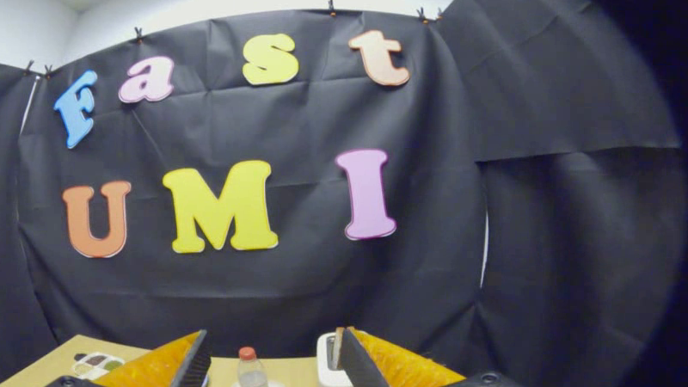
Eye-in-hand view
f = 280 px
Estimate the depth separation of the surface at (158, 291) relative to the printed card located at (95, 365). Report lengths in mm. Roughly is fine. Just the number.
=> 313
Estimate the depth separation of the surface at (418, 148) relative to the red cap located at (247, 353). Report lengths in mm. Roughly is fine. Just the number.
=> 554
does the camera sit more than 2000 millimetres from the surface at (492, 263)
=> no
What's the z-distance of the surface at (113, 44) from the camera? Report lengths in mm. Roughly is fine. Just the number.
=> 712
Tell me how far into the scene the surface at (317, 102) sits, measured from the camera. Report lengths in mm. Roughly is fine. Just the number.
=> 895
Please report the distance between the lens and the surface at (256, 166). Report lengths in mm. Roughly is fine. Just the number.
=> 824
